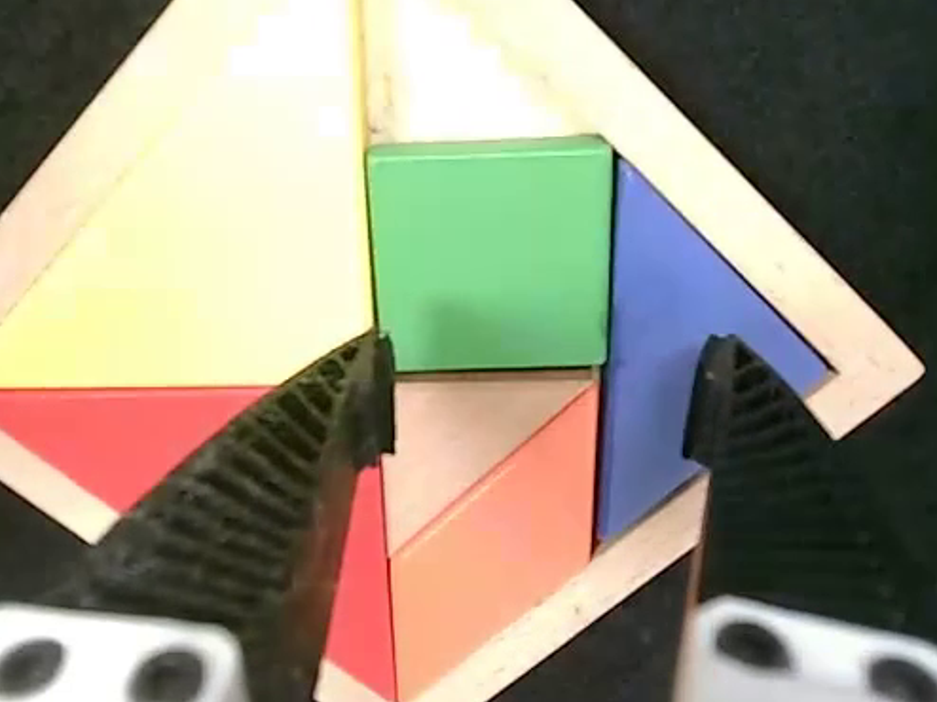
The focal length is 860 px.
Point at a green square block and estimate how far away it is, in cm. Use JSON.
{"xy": [486, 249], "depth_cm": 13.6}
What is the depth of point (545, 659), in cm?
17.1
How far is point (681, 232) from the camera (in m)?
0.14
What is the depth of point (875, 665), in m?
0.07
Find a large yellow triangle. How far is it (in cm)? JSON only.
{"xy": [224, 258], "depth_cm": 13.6}
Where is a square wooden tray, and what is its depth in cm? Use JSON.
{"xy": [148, 88], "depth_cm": 12.7}
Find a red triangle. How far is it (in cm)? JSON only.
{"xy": [110, 439], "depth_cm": 14.7}
